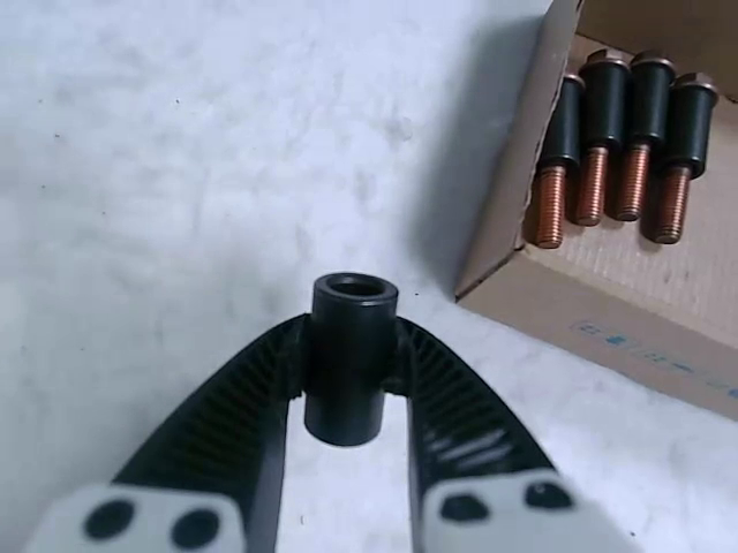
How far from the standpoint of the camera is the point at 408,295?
0.188 m

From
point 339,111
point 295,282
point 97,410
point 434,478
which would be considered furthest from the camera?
point 339,111

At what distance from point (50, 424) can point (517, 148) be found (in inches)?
7.13

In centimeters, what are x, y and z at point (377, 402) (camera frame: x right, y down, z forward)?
(0.0, 3.0, 12.5)

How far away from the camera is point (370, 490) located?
160 mm

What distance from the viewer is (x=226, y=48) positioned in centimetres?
22.1

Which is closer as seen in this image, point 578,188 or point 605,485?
point 605,485

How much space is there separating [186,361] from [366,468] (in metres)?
0.067

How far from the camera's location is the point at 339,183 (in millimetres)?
202

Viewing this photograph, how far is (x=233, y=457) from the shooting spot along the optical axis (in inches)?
3.46

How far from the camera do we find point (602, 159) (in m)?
0.200

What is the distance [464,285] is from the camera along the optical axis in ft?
0.608

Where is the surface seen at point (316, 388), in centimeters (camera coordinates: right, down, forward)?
(-1.5, 2.7, 12.3)

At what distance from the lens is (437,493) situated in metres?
0.082

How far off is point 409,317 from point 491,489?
0.342ft

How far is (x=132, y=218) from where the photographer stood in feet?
0.607

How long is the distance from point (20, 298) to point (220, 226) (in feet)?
0.219

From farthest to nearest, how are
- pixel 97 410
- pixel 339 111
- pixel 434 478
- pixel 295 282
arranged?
pixel 339 111 > pixel 295 282 > pixel 97 410 > pixel 434 478

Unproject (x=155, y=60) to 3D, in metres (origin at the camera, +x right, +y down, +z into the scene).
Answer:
(-0.092, -0.089, 0.214)

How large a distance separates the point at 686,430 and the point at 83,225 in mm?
222

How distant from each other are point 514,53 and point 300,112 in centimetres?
10.6

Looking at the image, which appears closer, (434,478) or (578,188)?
(434,478)
